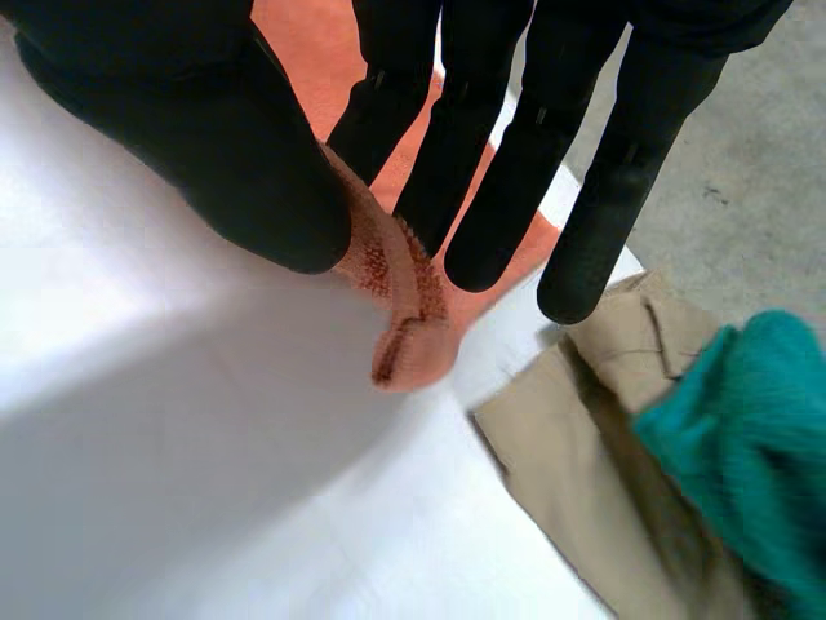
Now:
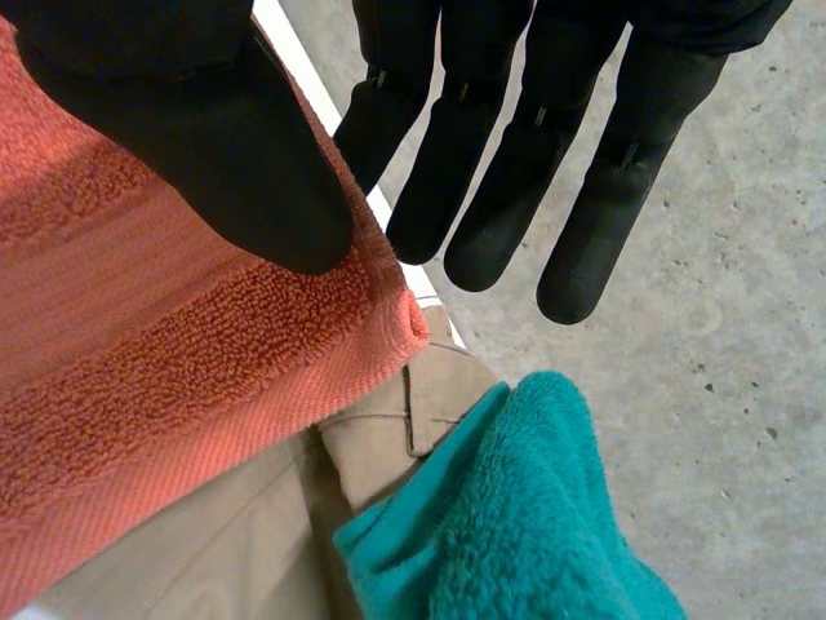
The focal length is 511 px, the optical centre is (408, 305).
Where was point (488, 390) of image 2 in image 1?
[718, 331]
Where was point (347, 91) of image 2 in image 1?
hidden
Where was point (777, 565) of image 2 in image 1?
out of view
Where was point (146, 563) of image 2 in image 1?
[518, 441]
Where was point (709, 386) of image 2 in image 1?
out of view
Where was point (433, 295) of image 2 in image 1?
[636, 260]
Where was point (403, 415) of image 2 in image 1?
[657, 350]
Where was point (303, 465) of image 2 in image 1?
[582, 393]
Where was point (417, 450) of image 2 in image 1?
[673, 374]
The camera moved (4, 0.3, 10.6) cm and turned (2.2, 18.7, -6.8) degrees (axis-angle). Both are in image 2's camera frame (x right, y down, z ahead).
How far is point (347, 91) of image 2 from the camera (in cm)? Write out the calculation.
Same point in image 1: hidden, so can't triangulate
Depth: about 54.1 cm
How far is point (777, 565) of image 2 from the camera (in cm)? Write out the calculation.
Same point in image 1: out of view, so can't triangulate
Depth: about 54.2 cm
